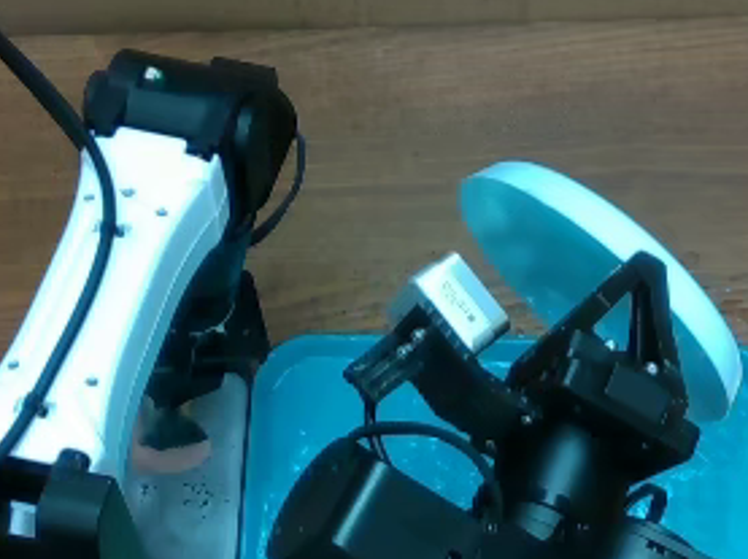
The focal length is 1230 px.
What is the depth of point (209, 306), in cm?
69.6
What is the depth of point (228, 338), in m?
0.74
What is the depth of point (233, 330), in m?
0.75
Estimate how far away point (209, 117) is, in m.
0.58
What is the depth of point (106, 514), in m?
0.48
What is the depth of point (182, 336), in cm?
71.4
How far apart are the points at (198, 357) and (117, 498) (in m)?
0.25
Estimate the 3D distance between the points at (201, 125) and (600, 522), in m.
0.28
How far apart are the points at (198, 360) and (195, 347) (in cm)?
0.9
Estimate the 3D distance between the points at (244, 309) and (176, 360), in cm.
5.9
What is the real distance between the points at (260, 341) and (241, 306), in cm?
2.8
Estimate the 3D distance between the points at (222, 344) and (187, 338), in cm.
3.0
